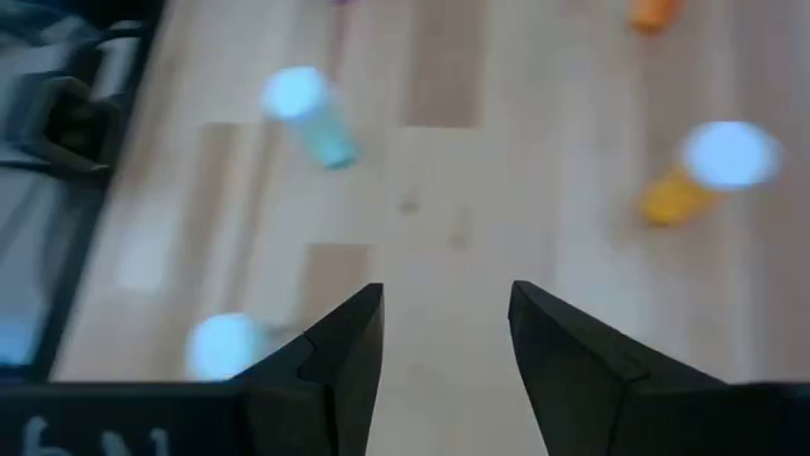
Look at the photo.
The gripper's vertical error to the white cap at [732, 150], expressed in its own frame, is 3.1 centimetres up.
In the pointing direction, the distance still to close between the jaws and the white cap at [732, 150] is 5.4 centimetres.
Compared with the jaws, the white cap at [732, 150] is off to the right.
